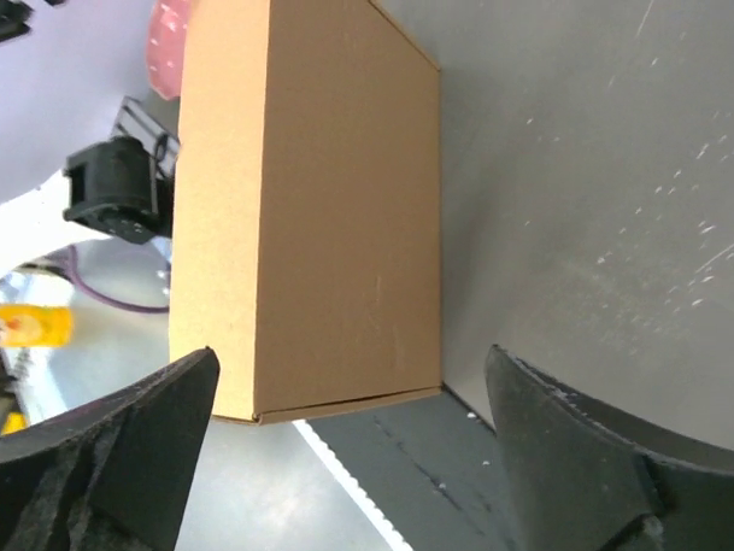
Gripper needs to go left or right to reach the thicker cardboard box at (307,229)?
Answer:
Left
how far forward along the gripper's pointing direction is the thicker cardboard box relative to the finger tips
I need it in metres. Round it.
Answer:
0.10 metres
